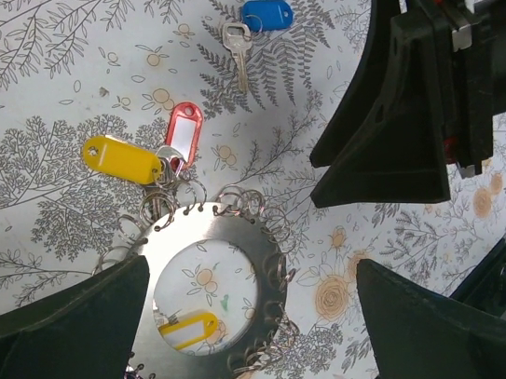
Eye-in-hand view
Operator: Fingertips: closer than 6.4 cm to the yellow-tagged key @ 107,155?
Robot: no
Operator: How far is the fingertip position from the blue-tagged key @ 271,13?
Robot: ~22.8 cm
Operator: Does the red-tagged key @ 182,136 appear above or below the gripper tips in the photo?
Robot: above
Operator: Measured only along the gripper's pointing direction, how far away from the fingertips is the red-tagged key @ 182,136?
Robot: ~12.9 cm
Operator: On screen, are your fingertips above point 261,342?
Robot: yes
